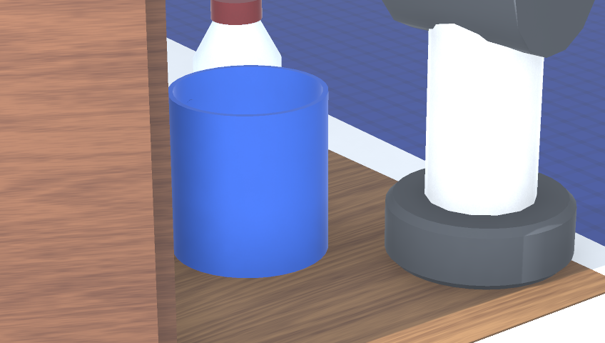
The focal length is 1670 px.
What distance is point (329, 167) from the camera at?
1.053m

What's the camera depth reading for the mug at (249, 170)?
0.878m

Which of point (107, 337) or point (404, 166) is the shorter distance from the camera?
Point (107, 337)

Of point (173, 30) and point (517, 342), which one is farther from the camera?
Point (173, 30)

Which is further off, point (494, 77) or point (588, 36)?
Point (588, 36)

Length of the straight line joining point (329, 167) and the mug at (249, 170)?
0.181m

